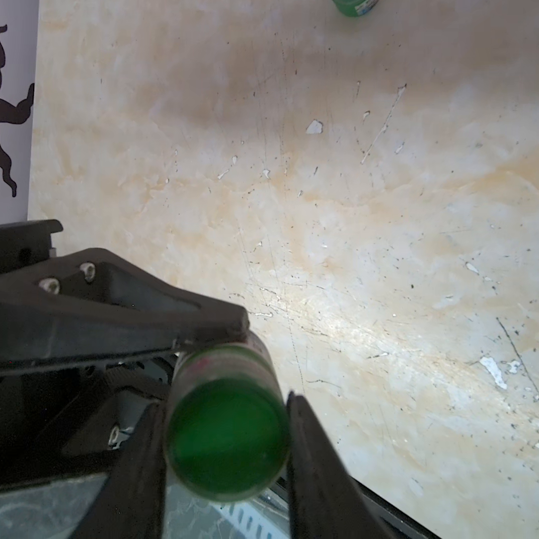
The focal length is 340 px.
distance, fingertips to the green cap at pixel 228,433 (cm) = 1.1
